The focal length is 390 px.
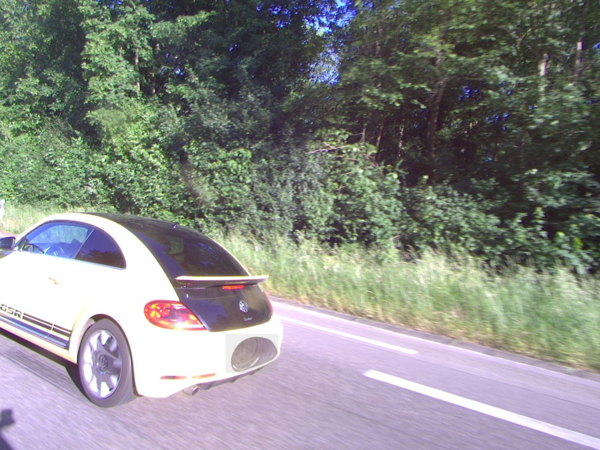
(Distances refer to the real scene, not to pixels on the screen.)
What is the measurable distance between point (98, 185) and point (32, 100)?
1169 cm

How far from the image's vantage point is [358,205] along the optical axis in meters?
11.9

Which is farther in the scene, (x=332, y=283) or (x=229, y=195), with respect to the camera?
(x=229, y=195)

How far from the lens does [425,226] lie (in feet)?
35.8

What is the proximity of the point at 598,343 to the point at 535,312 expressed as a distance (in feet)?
3.39

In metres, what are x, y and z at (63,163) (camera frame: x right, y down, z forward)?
(-12.56, -3.15, 20.11)

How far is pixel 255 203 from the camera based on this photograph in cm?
1284

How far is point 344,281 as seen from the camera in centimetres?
897

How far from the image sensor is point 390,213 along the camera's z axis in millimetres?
11458

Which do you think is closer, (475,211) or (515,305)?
(515,305)

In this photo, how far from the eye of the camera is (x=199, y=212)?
1416 centimetres

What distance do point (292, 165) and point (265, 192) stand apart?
4.15 feet

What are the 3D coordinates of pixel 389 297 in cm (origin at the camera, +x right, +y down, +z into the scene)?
(186, 147, 819)

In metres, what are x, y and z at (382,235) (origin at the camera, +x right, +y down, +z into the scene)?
(2.38, 0.28, 11.27)

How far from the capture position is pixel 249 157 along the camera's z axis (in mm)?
12889

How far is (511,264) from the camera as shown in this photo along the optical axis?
34.0ft

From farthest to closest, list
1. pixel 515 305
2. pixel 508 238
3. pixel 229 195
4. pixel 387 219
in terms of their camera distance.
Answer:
pixel 229 195
pixel 387 219
pixel 508 238
pixel 515 305

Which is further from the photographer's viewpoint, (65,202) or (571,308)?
(65,202)

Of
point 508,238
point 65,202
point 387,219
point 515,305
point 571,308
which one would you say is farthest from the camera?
point 65,202

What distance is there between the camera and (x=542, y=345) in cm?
665

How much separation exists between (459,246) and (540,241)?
1806 millimetres

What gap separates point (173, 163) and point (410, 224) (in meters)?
9.29

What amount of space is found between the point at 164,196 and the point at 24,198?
37.5 ft
